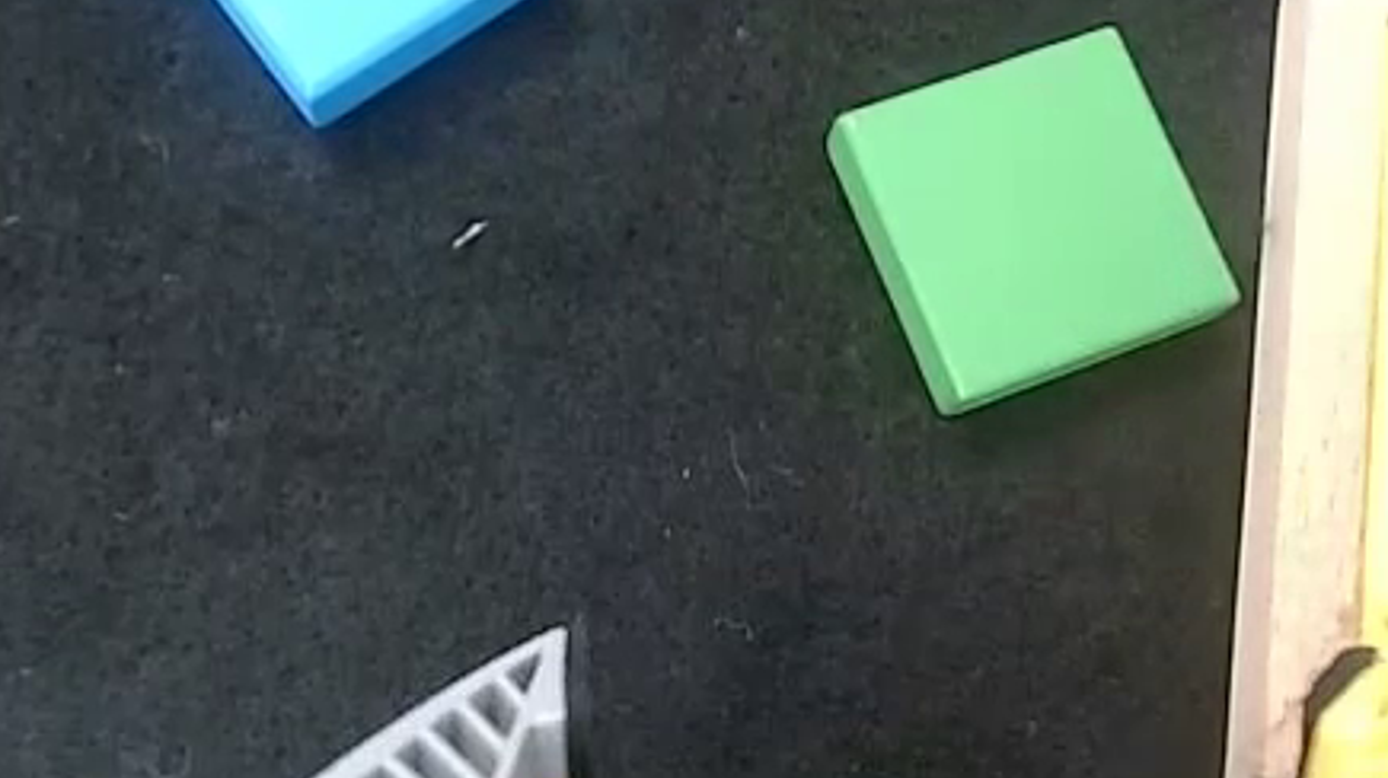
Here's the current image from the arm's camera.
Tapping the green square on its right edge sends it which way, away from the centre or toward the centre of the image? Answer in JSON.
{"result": "toward the centre"}
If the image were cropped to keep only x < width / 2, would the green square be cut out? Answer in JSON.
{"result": "yes"}
